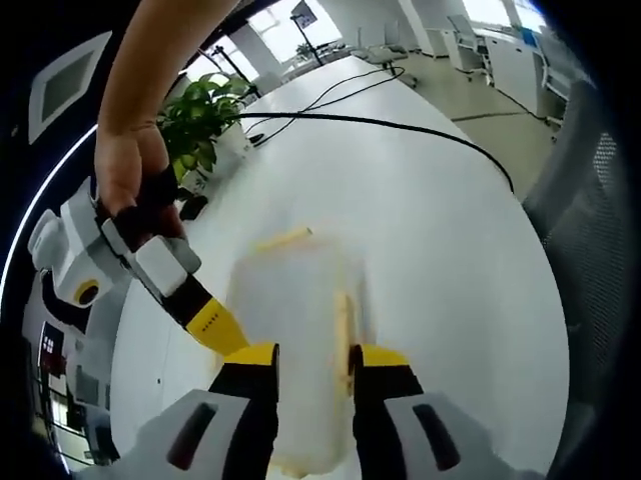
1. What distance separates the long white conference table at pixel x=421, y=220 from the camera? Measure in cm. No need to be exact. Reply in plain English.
Seen from the camera, the long white conference table at pixel x=421, y=220 lies at a depth of 21 cm.
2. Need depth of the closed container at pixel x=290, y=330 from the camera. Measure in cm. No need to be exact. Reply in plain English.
The camera is separated from the closed container at pixel x=290, y=330 by 21 cm.
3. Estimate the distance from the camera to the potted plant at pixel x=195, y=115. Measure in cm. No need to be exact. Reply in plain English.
The camera's distance to the potted plant at pixel x=195, y=115 comes out to 38 cm.
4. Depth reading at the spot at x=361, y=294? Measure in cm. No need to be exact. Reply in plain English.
In camera coordinates, the spot at x=361, y=294 has a depth of 20 cm.
